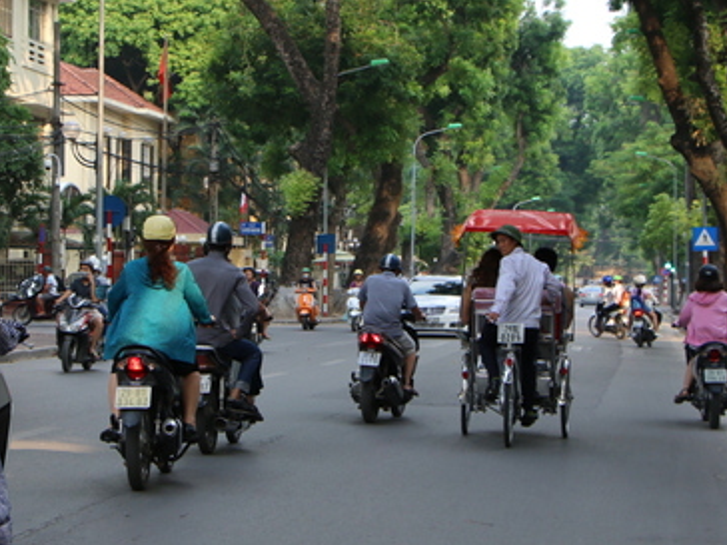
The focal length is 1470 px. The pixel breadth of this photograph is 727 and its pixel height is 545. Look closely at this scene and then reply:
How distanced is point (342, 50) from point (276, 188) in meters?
27.4

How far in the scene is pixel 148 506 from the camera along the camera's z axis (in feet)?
27.9

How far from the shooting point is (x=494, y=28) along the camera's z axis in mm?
47611

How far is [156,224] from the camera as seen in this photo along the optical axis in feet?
28.5

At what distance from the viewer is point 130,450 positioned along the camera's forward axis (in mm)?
8827

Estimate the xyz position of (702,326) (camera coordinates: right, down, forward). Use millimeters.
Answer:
(3297, 526, 14658)

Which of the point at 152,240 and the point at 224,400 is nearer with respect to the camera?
the point at 152,240

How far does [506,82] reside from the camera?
65621 mm

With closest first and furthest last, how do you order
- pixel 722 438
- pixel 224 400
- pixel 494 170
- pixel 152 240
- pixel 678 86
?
1. pixel 152 240
2. pixel 224 400
3. pixel 722 438
4. pixel 678 86
5. pixel 494 170

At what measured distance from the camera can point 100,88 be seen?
34207mm

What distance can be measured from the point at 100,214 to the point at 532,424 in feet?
70.1

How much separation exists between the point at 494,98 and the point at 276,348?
3601cm

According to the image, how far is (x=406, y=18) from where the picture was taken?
47503 mm

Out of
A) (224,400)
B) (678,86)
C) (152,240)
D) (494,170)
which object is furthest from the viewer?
(494,170)

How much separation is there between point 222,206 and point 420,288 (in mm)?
35829

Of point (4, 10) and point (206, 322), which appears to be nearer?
point (206, 322)

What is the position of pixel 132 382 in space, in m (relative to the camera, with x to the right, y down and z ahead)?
(-1.39, 0.66, 8.74)

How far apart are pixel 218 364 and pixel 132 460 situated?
187 centimetres

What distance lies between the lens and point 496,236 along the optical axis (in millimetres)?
12538

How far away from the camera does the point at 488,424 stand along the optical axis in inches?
549

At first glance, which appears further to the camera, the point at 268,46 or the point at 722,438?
the point at 268,46

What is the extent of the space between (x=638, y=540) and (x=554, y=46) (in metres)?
59.0

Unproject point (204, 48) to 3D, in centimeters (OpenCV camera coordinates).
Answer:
(-524, -740, 4816)
